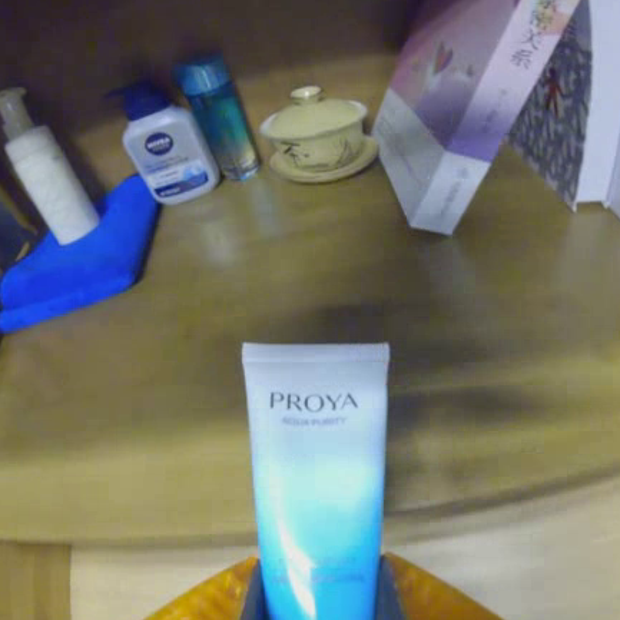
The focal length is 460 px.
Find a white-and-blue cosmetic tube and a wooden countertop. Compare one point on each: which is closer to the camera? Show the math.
White-and-blue cosmetic tube: pixel (317, 487), depth ≈ 12.1 cm
Wooden countertop: pixel (544, 331), depth ≈ 22.3 cm
Compare the depths: 12.1 < 22.3
Closer: white-and-blue cosmetic tube
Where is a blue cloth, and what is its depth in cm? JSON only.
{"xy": [85, 259], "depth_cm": 31.2}
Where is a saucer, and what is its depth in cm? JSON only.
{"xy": [327, 176], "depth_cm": 32.4}
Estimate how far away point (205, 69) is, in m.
0.264
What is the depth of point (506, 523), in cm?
28.0
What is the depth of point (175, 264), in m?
0.317
